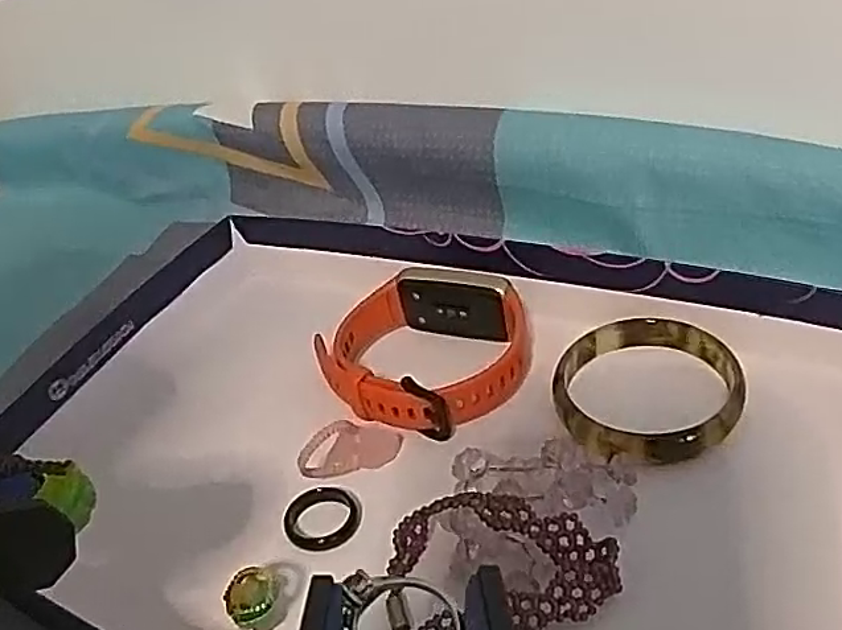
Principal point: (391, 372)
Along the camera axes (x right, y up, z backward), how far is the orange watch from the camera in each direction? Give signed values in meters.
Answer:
(0.013, 0.035, -0.286)
